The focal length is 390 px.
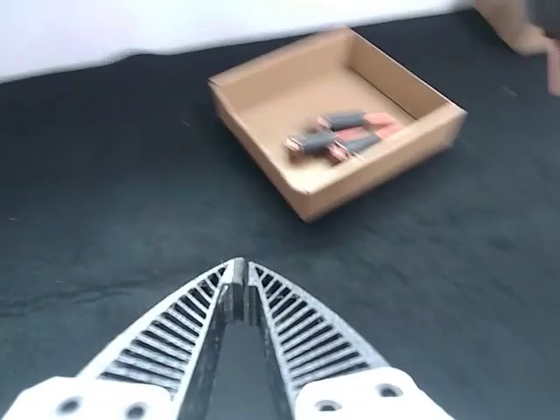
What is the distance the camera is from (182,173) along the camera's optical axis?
356 millimetres

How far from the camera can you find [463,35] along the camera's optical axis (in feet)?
1.407

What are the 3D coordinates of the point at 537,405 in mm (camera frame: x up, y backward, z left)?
(-108, -217, -142)

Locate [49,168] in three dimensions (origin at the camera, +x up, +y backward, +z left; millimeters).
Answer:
(39, -379, 222)

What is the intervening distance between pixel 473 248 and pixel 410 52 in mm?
241

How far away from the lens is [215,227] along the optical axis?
0.317m

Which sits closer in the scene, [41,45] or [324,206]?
[324,206]

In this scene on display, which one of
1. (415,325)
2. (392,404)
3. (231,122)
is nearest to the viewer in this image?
(392,404)

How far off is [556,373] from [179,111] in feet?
1.226

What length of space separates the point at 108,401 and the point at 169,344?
0.89 inches

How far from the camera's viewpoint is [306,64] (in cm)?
39.5

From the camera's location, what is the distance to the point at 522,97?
1.190 ft

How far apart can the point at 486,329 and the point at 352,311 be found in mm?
82

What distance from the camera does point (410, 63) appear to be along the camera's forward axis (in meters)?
0.410

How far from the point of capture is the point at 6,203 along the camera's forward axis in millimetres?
359

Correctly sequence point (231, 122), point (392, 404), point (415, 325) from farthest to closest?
point (231, 122)
point (415, 325)
point (392, 404)

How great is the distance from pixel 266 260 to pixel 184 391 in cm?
21.5

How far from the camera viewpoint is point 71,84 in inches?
17.98

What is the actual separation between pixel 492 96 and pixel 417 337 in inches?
9.71

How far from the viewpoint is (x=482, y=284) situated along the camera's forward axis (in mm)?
262

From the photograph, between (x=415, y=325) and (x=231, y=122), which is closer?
(x=415, y=325)

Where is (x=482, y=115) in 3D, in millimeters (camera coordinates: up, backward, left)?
(84, -355, -180)
